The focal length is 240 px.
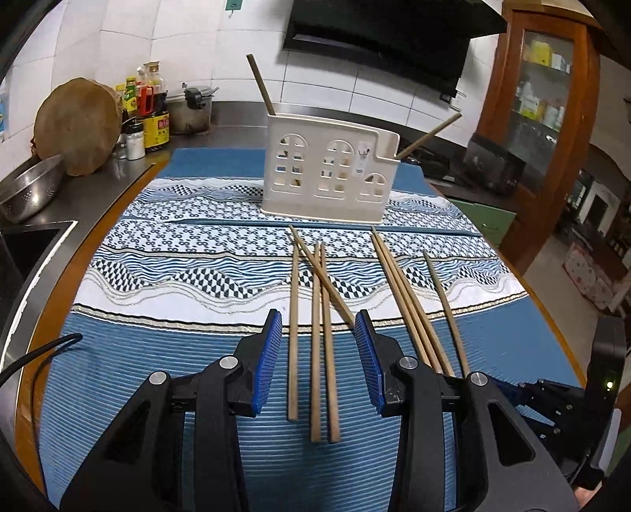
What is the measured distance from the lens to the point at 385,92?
0.975 metres

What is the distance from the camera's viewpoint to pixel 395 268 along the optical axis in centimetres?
30.3

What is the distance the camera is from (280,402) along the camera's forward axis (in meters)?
0.162

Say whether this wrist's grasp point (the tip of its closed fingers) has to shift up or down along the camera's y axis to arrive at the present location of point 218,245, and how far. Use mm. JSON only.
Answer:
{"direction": "up", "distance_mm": 47}

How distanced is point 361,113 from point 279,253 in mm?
1048

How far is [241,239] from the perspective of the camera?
0.304 m

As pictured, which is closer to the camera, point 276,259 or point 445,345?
point 445,345

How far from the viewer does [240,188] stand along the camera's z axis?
40.8 centimetres

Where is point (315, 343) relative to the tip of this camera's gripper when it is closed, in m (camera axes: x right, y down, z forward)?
(-0.003, 0.043, 0.073)

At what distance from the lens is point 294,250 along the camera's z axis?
11.78 inches

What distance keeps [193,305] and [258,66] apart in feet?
3.488

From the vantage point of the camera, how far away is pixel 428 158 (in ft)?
3.076

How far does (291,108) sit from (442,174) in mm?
726

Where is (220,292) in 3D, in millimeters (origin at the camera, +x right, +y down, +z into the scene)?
(-100, 39, 232)

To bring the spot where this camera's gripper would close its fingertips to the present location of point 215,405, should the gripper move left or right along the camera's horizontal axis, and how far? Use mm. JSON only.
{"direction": "left", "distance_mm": 30}

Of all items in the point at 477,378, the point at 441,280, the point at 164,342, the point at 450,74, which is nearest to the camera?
the point at 477,378

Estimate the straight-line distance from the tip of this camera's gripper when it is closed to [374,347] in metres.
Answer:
0.046

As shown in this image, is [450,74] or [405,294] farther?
[450,74]

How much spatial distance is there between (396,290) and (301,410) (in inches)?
6.79

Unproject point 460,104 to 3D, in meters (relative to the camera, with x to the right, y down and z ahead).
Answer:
(0.822, -0.876, 1.034)

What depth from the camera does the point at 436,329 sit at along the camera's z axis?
241 millimetres

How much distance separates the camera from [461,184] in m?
0.858

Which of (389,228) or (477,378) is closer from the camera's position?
(477,378)

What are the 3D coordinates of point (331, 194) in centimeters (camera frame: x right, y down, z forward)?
(1.8, -8.6, 33.7)

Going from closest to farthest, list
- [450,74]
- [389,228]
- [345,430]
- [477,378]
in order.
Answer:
[477,378]
[345,430]
[389,228]
[450,74]

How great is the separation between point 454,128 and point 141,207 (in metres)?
1.530

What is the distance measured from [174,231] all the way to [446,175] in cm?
102.2
